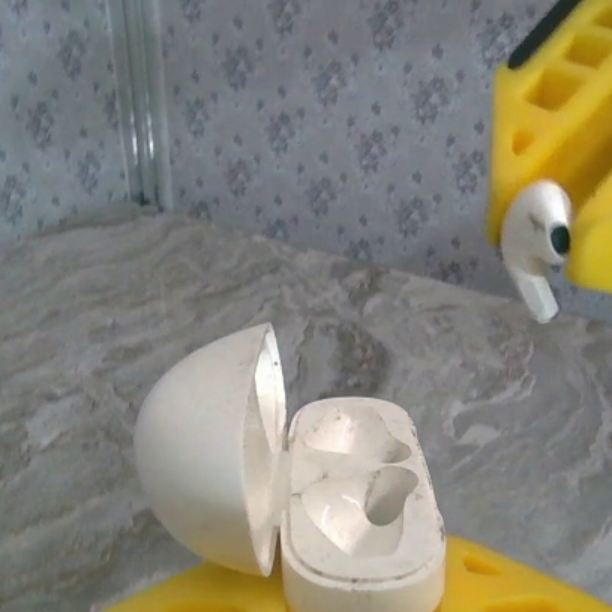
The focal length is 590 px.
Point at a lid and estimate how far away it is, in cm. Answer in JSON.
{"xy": [209, 435], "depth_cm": 6.5}
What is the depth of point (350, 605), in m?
0.061
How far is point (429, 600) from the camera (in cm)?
6.4
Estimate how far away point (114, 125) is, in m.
0.727
